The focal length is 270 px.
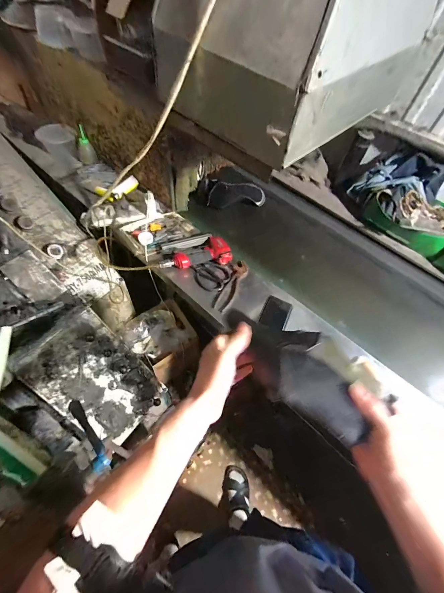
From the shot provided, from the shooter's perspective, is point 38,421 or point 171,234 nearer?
point 38,421

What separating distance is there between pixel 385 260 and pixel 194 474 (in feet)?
4.069

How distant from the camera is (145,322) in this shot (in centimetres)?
115.0

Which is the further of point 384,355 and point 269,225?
point 269,225

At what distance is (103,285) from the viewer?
98.8 centimetres

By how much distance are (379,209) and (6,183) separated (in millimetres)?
1276

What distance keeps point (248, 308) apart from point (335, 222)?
53.9 centimetres

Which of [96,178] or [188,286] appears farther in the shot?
[96,178]

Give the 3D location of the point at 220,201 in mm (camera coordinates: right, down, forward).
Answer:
(-5, -384, 1078)

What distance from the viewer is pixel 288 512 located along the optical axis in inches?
46.39

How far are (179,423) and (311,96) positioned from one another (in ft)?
1.893

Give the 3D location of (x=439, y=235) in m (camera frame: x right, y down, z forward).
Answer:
(0.709, -0.199, 0.865)

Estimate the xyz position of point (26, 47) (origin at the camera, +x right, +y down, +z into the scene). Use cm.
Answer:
(-72.5, -92.3, 98.7)

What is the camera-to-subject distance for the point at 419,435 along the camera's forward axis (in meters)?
0.662

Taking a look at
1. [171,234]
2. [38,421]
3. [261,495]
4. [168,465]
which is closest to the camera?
[168,465]

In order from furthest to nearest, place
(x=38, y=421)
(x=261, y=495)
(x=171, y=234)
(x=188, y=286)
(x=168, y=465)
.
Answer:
1. (x=261, y=495)
2. (x=171, y=234)
3. (x=188, y=286)
4. (x=38, y=421)
5. (x=168, y=465)

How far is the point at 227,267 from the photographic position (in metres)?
0.874

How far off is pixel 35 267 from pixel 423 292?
1270 millimetres

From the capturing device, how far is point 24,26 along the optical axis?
2.964 feet

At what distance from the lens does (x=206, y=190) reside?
41.52 inches

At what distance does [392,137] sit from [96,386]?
129.0 centimetres

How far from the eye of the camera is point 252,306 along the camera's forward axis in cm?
79.0

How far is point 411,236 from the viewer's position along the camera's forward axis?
96.9 cm
